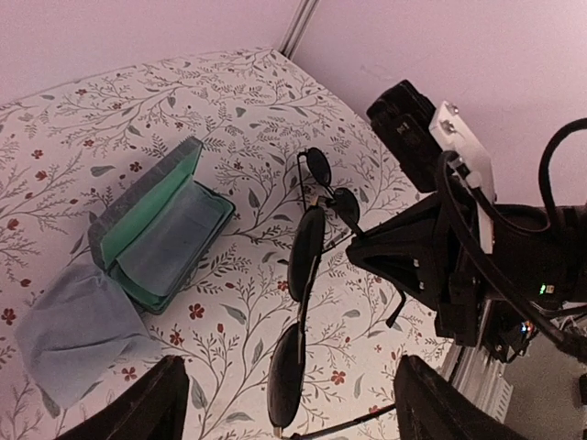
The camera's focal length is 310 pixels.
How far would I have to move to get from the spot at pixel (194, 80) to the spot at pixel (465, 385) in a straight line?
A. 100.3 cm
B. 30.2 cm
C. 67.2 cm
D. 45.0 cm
C
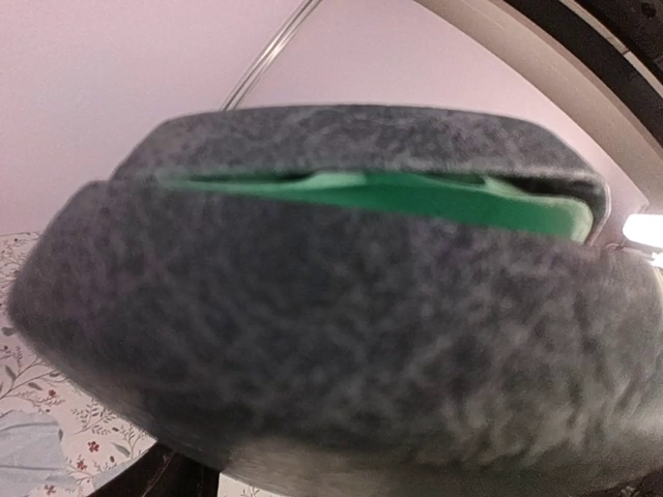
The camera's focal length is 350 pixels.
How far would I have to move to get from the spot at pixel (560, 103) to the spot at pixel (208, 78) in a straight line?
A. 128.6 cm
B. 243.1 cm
B
